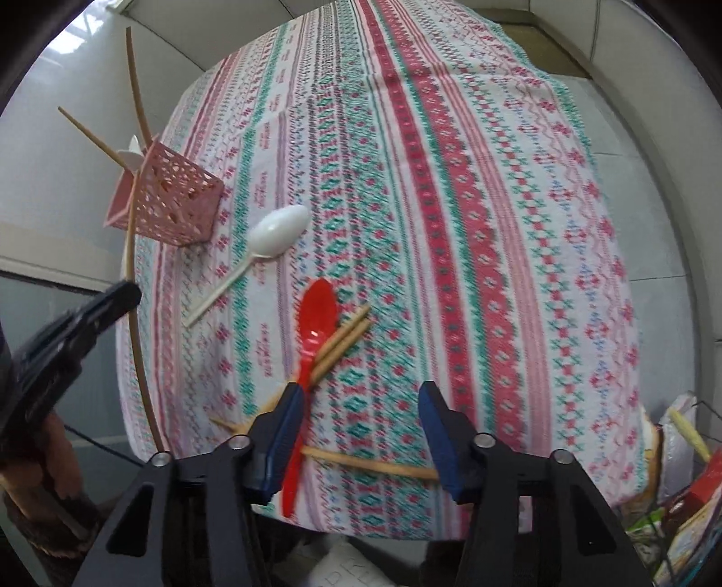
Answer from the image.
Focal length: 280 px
<question>whats closer to the camera the surface at x=512, y=337 or the surface at x=192, y=183</question>
<answer>The surface at x=512, y=337.</answer>
<question>Is the surface at x=531, y=284 set back farther from the camera than the surface at x=436, y=426?</question>
<answer>Yes.</answer>
<question>I'd like the distance from the camera to the surface at x=265, y=193.</question>
<answer>8.7 inches.</answer>
<question>Who's closer to the camera, the surface at x=283, y=105 or the surface at x=440, y=370?</question>
<answer>The surface at x=440, y=370.</answer>
<question>If you measured straight from the surface at x=192, y=183 to the surface at x=440, y=370 with a ruler, what would you get?</question>
<answer>10.4 inches.</answer>
